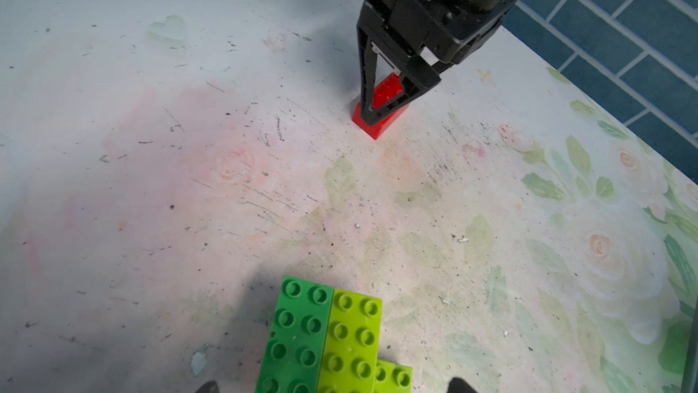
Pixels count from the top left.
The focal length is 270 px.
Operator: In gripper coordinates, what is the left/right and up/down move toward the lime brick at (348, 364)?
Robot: 0.8 cm to the right, 4.0 cm down
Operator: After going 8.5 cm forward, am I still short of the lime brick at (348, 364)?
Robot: Nope
